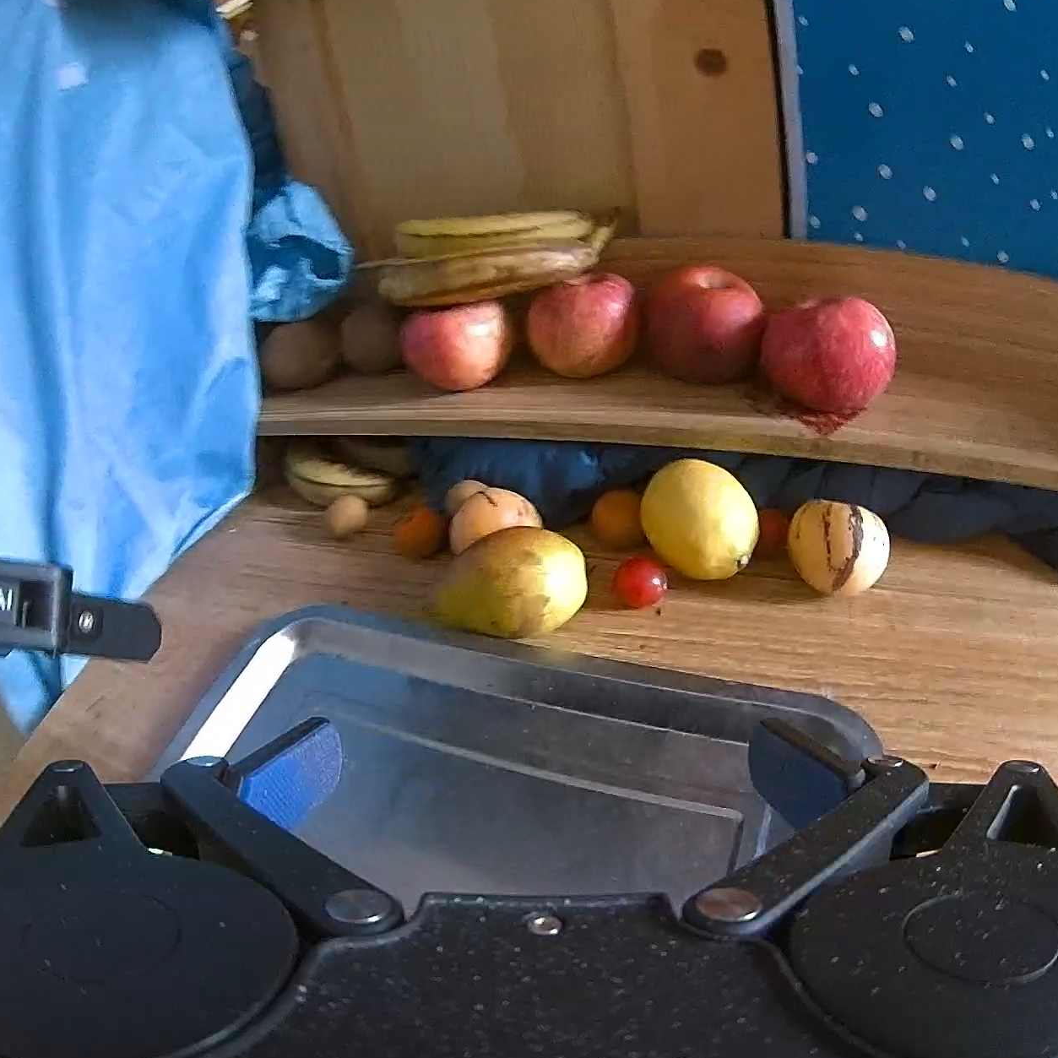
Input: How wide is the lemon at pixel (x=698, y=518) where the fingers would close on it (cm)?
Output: About 6.2 cm
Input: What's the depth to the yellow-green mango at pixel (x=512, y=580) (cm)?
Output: About 27.4 cm
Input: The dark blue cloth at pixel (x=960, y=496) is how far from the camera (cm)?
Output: About 28.2 cm
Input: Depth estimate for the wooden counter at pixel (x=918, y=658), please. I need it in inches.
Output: About 9.8 in
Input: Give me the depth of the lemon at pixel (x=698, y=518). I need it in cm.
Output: About 28.4 cm
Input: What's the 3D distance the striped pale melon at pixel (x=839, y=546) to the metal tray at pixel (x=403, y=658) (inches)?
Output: About 8.1 in
